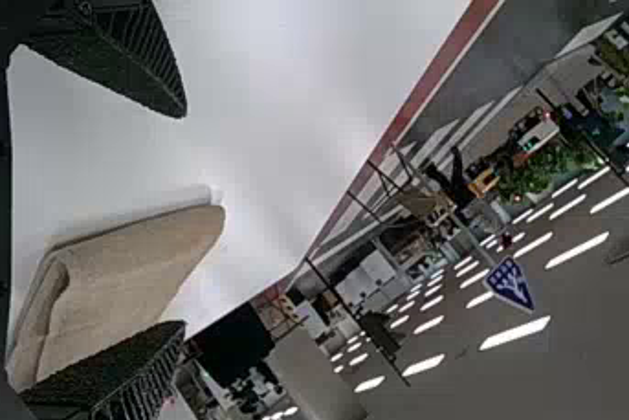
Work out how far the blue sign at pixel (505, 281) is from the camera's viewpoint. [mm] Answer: approx. 3512 mm
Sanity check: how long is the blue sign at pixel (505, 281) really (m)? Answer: approx. 0.473 m
